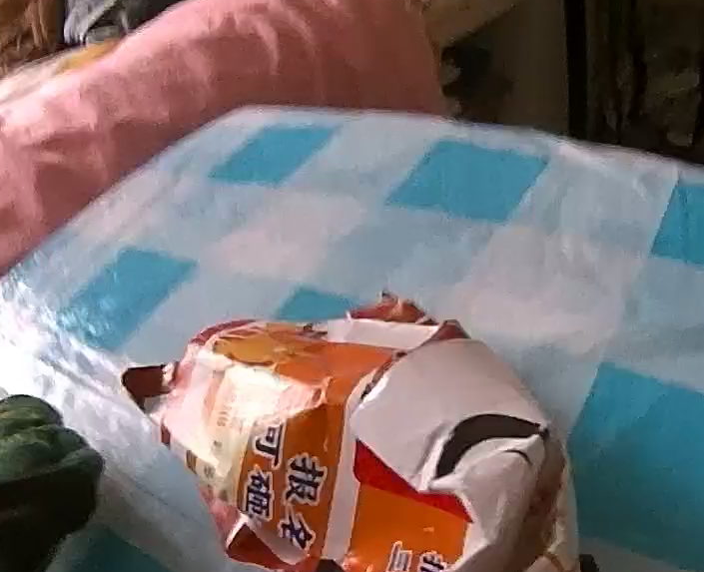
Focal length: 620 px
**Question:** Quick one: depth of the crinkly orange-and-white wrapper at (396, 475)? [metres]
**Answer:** 0.109

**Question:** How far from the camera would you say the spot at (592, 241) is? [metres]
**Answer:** 0.207

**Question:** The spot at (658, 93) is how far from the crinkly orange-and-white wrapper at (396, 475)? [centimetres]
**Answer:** 108.5

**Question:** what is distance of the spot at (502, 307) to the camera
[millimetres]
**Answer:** 190

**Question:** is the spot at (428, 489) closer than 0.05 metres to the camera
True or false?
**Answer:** False

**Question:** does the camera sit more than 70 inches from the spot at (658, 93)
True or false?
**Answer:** False

